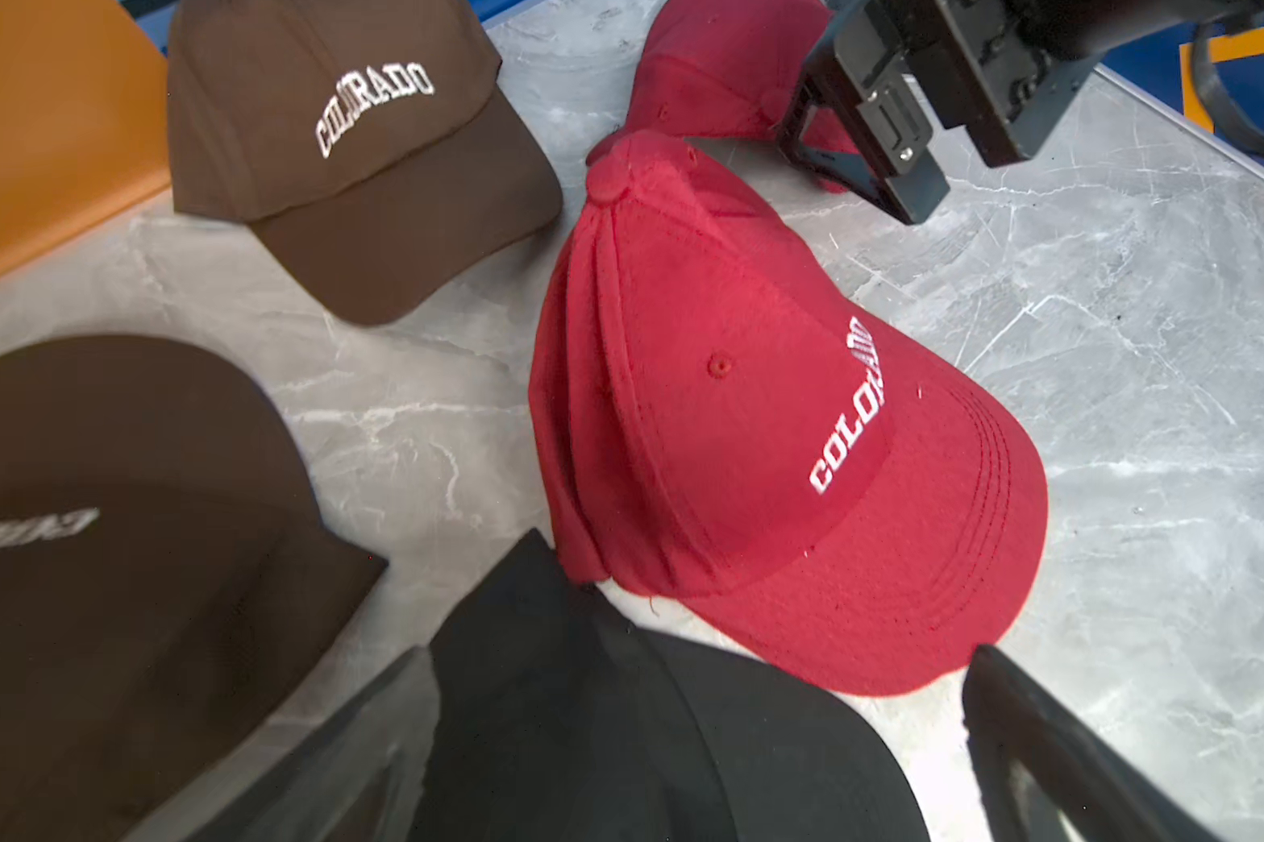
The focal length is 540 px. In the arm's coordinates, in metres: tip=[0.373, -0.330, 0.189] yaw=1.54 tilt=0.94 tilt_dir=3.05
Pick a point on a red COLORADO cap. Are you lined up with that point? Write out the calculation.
Red COLORADO cap: at (745, 412)
Where the gripper would land if it went straight down: (681, 666)
Offset right in the picture ≈ 0.018 m
Offset up in the picture ≈ 0.074 m
Picture right, in the arm's axes = (cos(yaw), sin(yaw)) = (cos(1.54), sin(1.54)) = (0.031, 1.000)
Picture up, in the arm's axes = (-sin(yaw), cos(yaw)) = (-1.000, 0.031)
Move = offset right × picture right + offset up × picture up = 0.018 × (0.031, 1.000) + 0.074 × (-1.000, 0.031) = (-0.073, 0.020) m
New position = tip + move = (0.373, -0.330) + (-0.073, 0.020) = (0.300, -0.310) m
Distance to move = √((-0.073)² + 0.020²) = 0.076 m
Lined up (within 0.02 m)? 0.076 ≥ 0.02, so no
